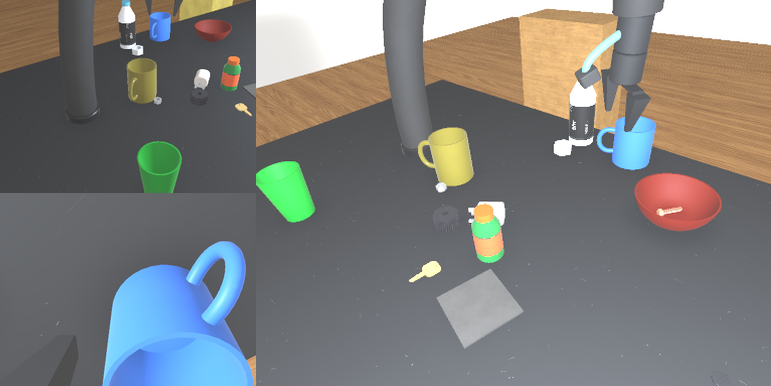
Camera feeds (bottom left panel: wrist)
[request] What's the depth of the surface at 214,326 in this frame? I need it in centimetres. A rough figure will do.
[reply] 14 centimetres.
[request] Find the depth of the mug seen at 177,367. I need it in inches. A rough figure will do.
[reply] Looks like 9 inches.
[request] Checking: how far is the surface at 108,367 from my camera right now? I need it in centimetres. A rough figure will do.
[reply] Estimated at 15 centimetres.
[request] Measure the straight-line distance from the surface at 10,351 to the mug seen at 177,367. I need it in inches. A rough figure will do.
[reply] 5 inches or so.
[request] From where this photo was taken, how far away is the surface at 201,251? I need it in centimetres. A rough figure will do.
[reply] Estimated at 21 centimetres.
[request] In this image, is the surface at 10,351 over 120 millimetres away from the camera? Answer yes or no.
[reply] yes
